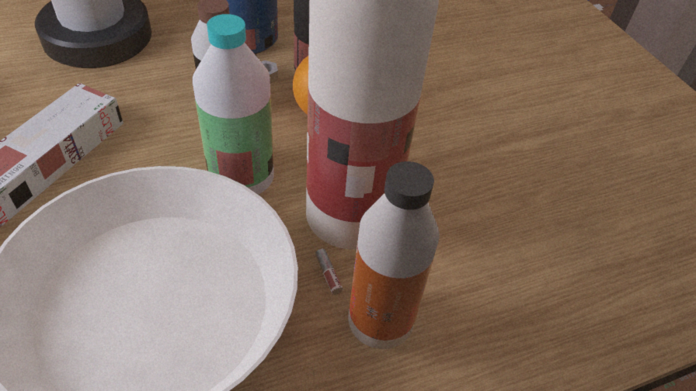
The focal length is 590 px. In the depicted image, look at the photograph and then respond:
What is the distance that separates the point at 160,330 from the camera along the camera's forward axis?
47.6cm

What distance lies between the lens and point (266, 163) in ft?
1.856

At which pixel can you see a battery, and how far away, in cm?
(328, 271), 51.7 cm

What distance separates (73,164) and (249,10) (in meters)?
0.261

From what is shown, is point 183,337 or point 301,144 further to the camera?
point 301,144

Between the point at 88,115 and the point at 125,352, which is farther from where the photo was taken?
the point at 88,115

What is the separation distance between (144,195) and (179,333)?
140mm

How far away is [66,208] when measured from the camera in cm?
51.2

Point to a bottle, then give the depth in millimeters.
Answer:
(234, 106), 493 millimeters

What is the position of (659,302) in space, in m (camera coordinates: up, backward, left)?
(-0.096, -0.530, -0.279)

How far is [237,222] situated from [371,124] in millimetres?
176

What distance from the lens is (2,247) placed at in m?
0.471

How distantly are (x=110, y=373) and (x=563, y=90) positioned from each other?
58.9 centimetres

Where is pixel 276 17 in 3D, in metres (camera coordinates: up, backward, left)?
(0.220, -0.730, 0.088)

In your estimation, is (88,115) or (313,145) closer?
(313,145)

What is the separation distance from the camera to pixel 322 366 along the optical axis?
1.539 ft

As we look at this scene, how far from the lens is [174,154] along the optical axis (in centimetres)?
61.3

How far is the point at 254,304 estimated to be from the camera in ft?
1.632

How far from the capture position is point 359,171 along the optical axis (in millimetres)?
470
